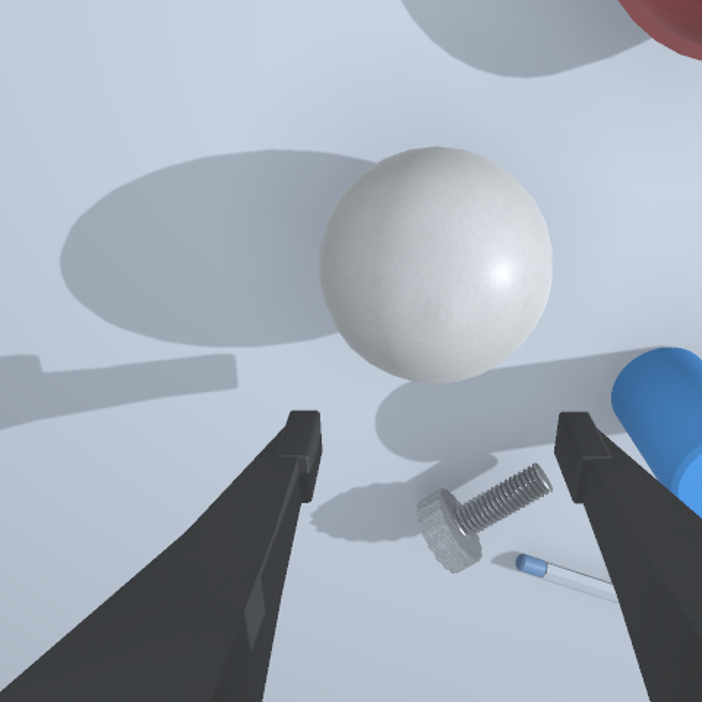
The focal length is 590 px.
- how much do we shift the wrist sideways to center the fingers on the bolt
I need it in cm. Number only. Count right as positive.
= 1.9
- how much do we shift the wrist sideways to center the fingers on the pencil
I need it in cm. Number only. Count right as positive.
= 5.7
- how much do we shift the wrist sideways to center the fingers on the cylinder
I need it in cm. Number only. Use signs: + is right.
= 7.3
- how much do we shift the wrist sideways to center the fingers on the ball
I need it in cm. Number only. Use signs: + is right.
= -0.2
- how much do we shift the wrist sideways to center the fingers on the point at column 48, row 262
I need it in cm. Number only. Count right as positive.
= -11.7
- how much do we shift the wrist sideways to center the fingers on the point at column 440, row 647
I need it in cm. Number only. Count right as positive.
= 0.8
- How far back from the lens is the pencil in cm? Number only.
= 24.3
